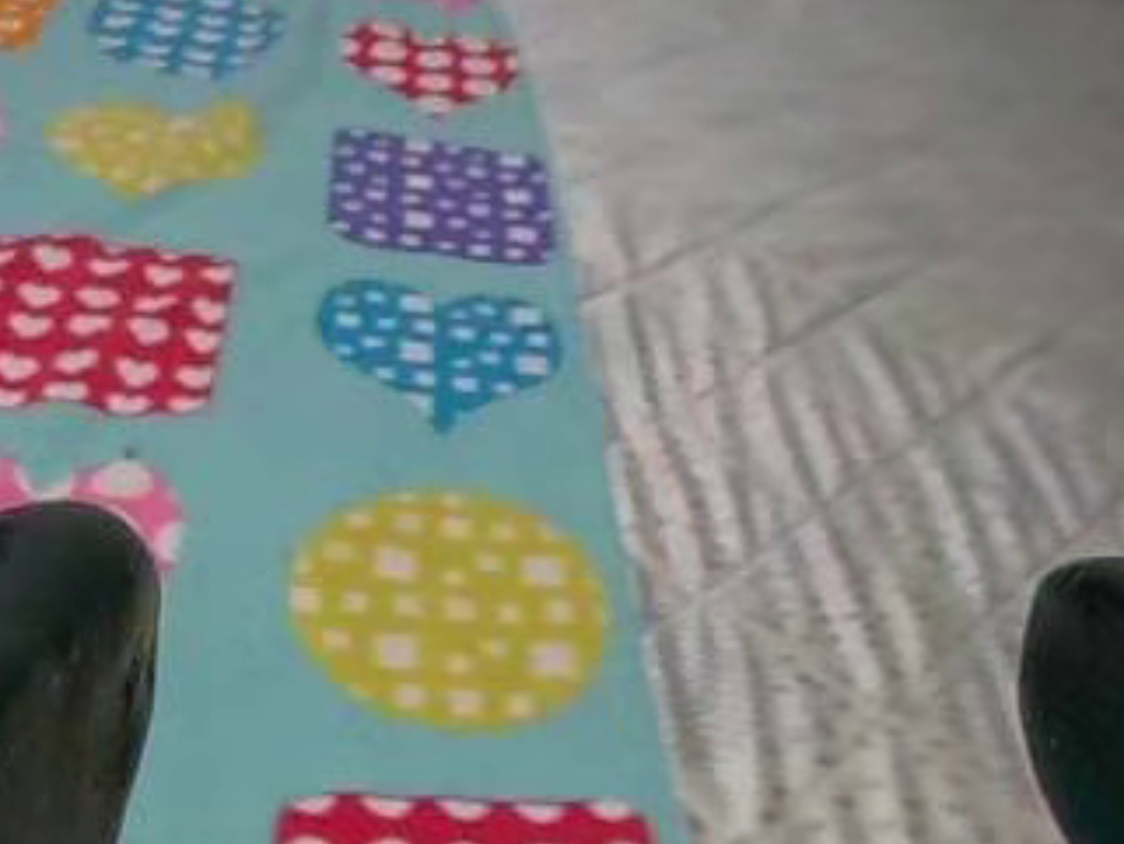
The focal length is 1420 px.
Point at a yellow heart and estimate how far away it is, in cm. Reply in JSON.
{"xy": [145, 148], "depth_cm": 78.5}
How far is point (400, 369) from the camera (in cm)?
68.2
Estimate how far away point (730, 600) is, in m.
0.61
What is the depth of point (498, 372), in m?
0.70
